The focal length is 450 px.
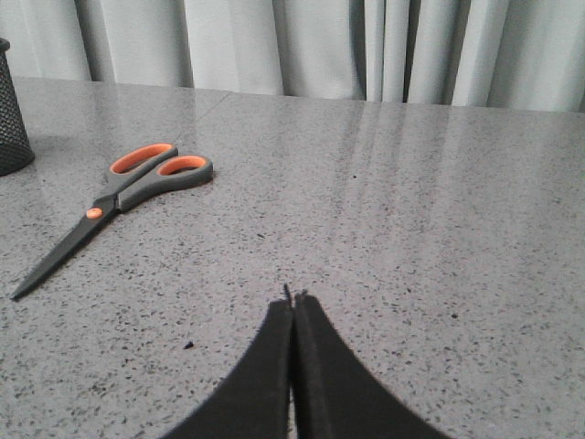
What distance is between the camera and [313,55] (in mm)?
637

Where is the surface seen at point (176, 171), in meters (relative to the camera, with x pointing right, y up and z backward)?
(-0.100, 0.033, -0.378)

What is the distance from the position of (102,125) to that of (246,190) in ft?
0.747

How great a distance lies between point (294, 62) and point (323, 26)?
2.42 inches

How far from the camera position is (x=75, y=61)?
657 millimetres

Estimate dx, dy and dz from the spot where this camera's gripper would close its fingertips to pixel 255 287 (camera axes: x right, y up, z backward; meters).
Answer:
(-0.023, -0.011, -0.128)

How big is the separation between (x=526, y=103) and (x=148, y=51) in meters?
0.523

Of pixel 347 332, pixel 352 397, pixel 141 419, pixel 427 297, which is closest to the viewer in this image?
pixel 352 397

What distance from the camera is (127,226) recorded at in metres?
0.301

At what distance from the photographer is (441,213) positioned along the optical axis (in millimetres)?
324

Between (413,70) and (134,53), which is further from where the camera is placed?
(134,53)

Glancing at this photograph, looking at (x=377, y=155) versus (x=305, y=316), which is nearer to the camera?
(x=305, y=316)

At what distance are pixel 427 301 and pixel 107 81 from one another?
2.036ft

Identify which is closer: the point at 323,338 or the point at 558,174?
the point at 323,338

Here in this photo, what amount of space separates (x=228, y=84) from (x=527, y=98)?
40.6 centimetres

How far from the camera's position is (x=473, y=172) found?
0.391 meters

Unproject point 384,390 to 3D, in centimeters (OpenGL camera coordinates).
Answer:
(1.4, -2.9, -7.3)

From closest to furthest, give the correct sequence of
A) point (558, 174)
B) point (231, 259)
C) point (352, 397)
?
point (352, 397) < point (231, 259) < point (558, 174)

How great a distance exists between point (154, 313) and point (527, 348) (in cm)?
18.0

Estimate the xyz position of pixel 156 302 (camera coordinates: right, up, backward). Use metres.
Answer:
(-0.072, -0.048, -0.234)

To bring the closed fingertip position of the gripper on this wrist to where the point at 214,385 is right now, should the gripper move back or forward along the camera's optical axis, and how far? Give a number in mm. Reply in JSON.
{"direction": "forward", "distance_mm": 71}

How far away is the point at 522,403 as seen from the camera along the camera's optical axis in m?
0.183

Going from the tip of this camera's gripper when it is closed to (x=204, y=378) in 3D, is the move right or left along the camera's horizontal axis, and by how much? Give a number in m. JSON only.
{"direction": "left", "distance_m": 0.040}

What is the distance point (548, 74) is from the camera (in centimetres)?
57.4

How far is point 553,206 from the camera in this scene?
1.102 ft

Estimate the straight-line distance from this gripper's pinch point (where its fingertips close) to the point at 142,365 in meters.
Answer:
0.111

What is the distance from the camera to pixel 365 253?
27.7cm
